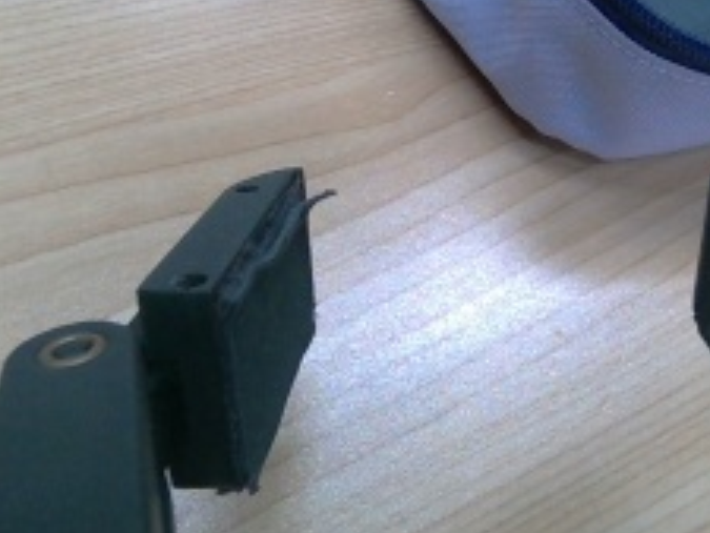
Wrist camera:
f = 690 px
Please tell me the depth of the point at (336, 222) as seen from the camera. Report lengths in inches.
5.8 inches
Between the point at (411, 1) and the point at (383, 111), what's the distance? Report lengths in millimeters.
41 millimeters
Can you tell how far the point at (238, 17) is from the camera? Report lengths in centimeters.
17.3 centimeters
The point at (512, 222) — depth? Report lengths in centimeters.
15.1 centimeters
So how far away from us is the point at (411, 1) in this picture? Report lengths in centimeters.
18.3 centimeters
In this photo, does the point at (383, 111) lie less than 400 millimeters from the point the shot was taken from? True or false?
True
